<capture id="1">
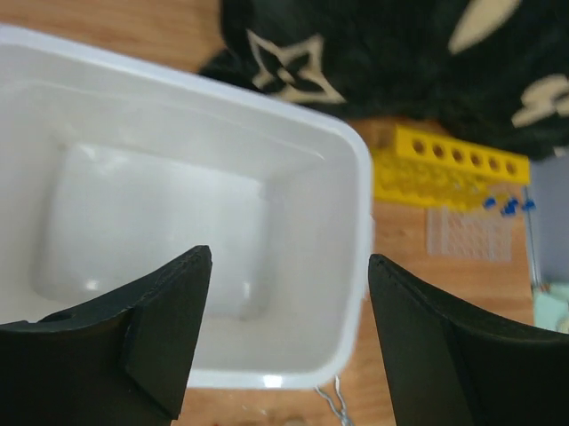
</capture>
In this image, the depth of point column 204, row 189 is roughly 17 inches.
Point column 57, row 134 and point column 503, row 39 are 19 inches apart.
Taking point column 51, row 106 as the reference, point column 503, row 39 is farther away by 2 inches.
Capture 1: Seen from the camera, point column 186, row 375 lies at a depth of 5 inches.
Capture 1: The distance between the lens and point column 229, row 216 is 18 inches.
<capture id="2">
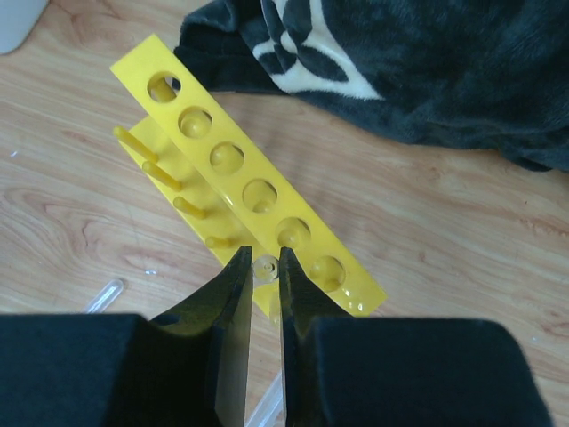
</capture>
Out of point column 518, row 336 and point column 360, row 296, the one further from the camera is point column 518, row 336.
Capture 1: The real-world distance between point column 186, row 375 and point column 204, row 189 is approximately 13 inches.
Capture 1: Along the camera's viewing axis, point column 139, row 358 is 3 inches out.
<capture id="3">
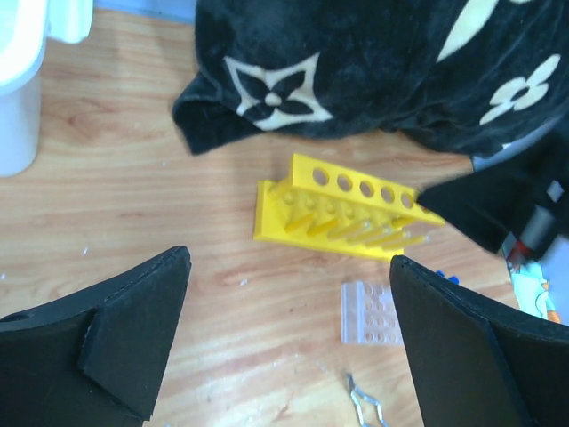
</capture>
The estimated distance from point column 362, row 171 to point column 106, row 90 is 14 inches.
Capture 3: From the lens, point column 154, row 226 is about 15 inches away.
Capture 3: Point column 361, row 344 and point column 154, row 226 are 12 inches apart.
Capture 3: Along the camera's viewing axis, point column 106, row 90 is 15 inches out.
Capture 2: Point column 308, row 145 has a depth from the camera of 12 inches.
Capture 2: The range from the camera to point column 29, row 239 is 12 inches.
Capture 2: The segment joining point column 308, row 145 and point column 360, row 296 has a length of 6 inches.
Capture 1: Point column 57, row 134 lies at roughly 14 inches from the camera.
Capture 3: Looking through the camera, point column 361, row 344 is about 18 inches away.
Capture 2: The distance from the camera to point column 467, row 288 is 12 inches.
